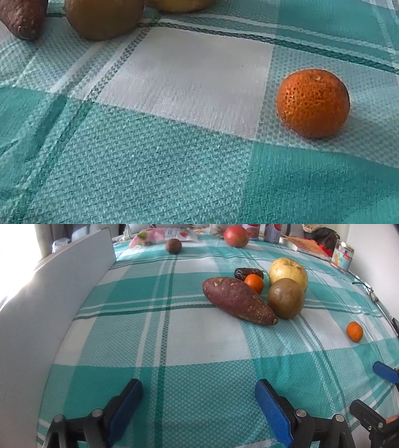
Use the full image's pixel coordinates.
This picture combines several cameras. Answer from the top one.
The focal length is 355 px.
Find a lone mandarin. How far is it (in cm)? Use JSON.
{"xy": [312, 102], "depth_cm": 13.3}
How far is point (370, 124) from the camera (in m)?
0.15
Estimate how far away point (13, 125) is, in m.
0.15
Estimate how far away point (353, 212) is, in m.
0.12
